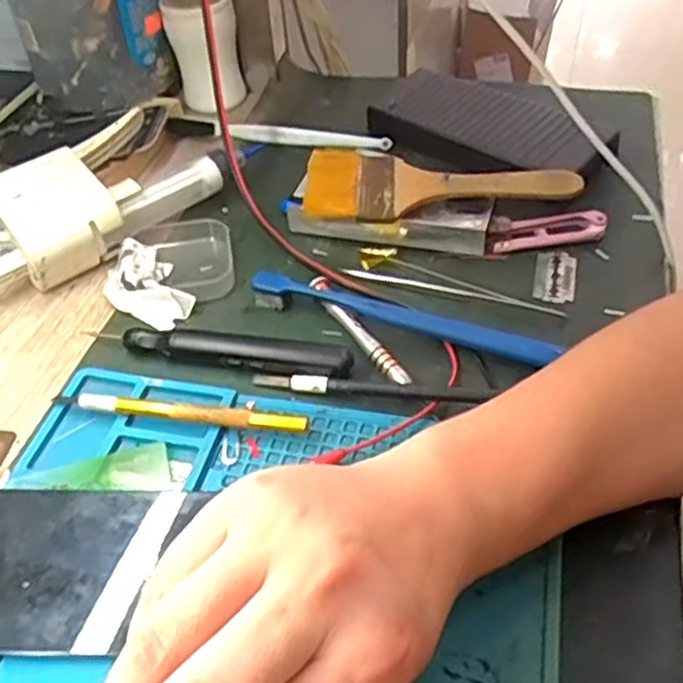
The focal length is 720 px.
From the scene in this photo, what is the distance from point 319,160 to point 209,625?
329mm

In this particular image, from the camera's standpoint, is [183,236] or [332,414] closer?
[332,414]

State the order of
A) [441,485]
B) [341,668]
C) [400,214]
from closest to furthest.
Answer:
[341,668]
[441,485]
[400,214]

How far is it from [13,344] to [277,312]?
0.153 metres

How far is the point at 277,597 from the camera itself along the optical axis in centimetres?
18.2

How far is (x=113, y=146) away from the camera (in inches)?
18.60

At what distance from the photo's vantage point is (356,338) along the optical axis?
0.383 metres

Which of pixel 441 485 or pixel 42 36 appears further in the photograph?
pixel 42 36

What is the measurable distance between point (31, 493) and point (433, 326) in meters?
0.209

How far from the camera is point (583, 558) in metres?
0.291

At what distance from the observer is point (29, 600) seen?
0.952ft

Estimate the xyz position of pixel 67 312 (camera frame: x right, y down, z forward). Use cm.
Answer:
(-16.2, -1.7, 42.7)

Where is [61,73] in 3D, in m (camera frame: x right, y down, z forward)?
(-0.209, -0.200, 0.539)

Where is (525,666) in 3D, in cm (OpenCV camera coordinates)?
(6.7, 11.9, 26.4)

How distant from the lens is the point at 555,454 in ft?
0.857

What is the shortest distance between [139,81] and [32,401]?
0.967 ft

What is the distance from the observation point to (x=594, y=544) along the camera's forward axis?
0.296 metres

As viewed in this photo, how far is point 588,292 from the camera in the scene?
1.329 feet

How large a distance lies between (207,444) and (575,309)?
20.9 centimetres

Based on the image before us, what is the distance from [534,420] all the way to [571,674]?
0.304 ft

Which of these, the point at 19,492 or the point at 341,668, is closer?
the point at 341,668

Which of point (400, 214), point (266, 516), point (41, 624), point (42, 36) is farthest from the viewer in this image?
point (42, 36)

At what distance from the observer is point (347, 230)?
0.453m
